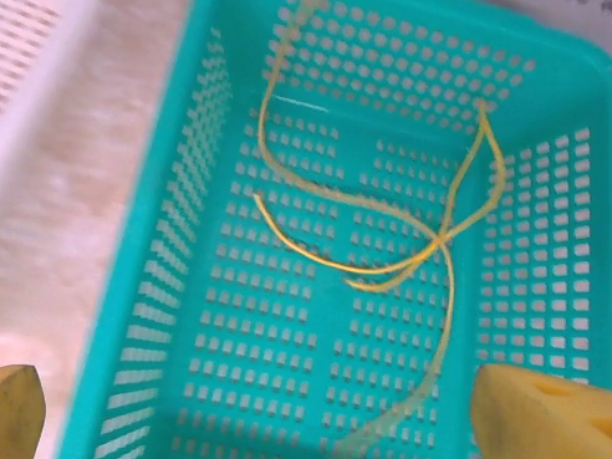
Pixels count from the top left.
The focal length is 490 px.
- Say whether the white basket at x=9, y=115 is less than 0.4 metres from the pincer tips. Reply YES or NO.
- YES
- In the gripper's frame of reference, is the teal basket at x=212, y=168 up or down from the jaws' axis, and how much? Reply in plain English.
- You'd move 0.049 metres down.
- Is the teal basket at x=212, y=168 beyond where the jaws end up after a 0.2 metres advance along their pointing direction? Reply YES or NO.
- YES
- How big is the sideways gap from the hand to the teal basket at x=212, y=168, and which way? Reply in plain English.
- For the teal basket at x=212, y=168: 0.029 metres left.
